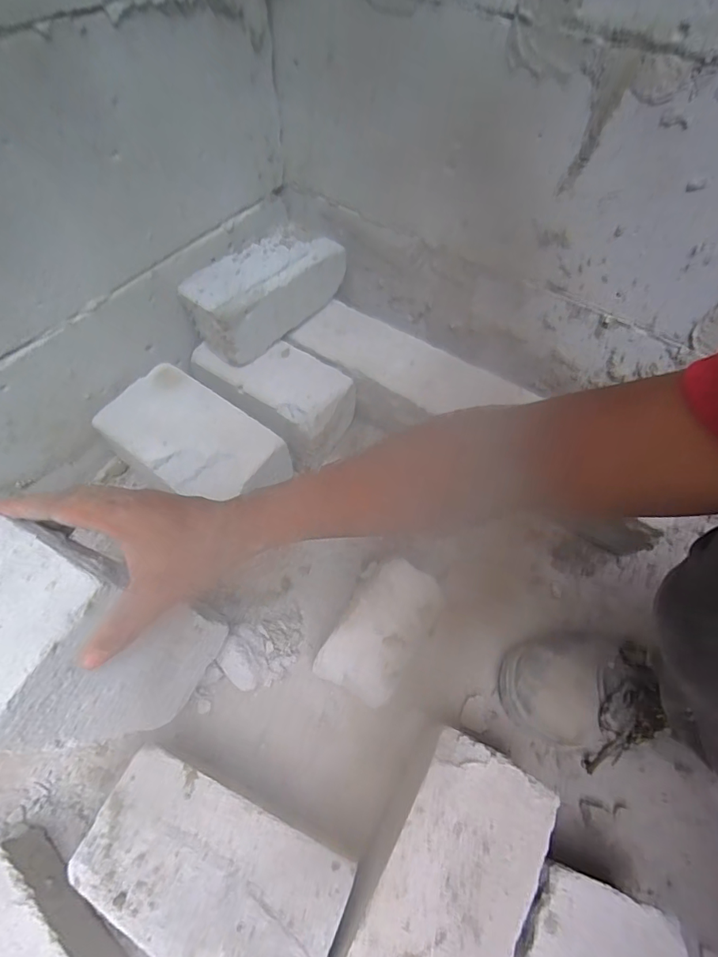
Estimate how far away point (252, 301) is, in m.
0.540
